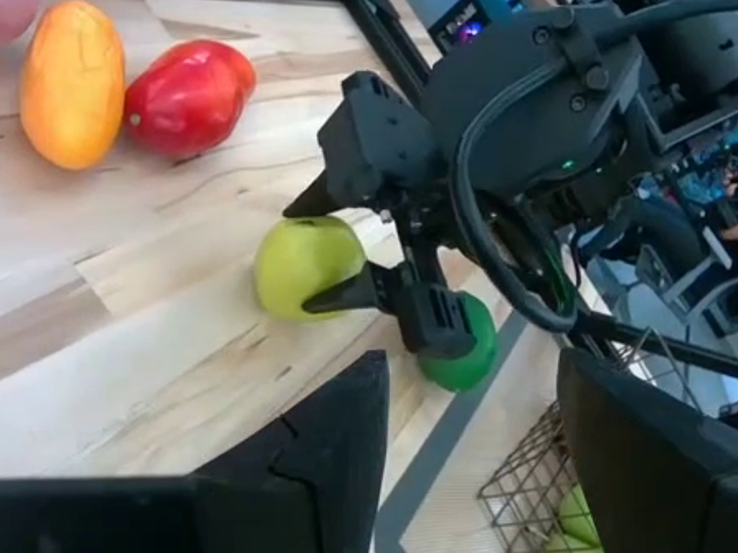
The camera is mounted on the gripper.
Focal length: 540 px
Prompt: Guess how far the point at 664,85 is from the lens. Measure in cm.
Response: About 23.2 cm.

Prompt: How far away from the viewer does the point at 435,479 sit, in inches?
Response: Close to 16.5 in.

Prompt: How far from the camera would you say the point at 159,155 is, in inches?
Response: Approximately 15.1 in.

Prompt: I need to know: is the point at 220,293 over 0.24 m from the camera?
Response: yes

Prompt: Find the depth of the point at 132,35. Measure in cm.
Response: Somewhere near 41.6 cm.

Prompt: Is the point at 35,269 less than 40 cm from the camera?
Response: yes

